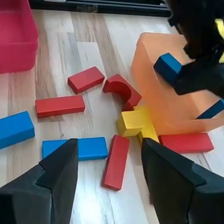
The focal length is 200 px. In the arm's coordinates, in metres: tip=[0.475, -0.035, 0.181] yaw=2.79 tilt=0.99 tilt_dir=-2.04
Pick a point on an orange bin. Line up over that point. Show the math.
Orange bin: pixel (167, 111)
Where the gripper would land: (73, 209)
Error right in the image ≈ 0.124 m
Error up in the image ≈ 0.123 m
Image right, in the arm's axes = (cos(yaw), sin(yaw)) = (cos(2.79), sin(2.79)) = (-0.939, 0.344)
Image up, in the arm's axes = (-sin(yaw), cos(yaw)) = (-0.344, -0.939)
Move = error right · image right + error up · image up = 0.124 · (-0.939, 0.344) + 0.123 · (-0.344, -0.939) = (-0.159, -0.073) m
New position = tip + move = (0.475, -0.035) + (-0.159, -0.073) = (0.316, -0.108) m
Distance to move = √((-0.159)² + (-0.073)²) = 0.175 m
Lined up already (within 0.02 m)? 0.175 ≥ 0.02, so no
